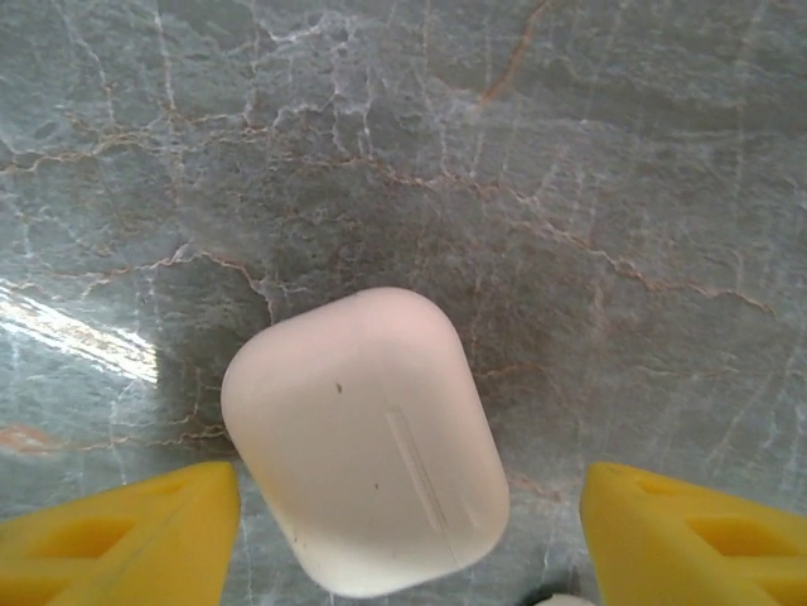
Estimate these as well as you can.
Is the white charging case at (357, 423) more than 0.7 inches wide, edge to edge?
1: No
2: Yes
2
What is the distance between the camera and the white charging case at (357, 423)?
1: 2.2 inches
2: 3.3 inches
2
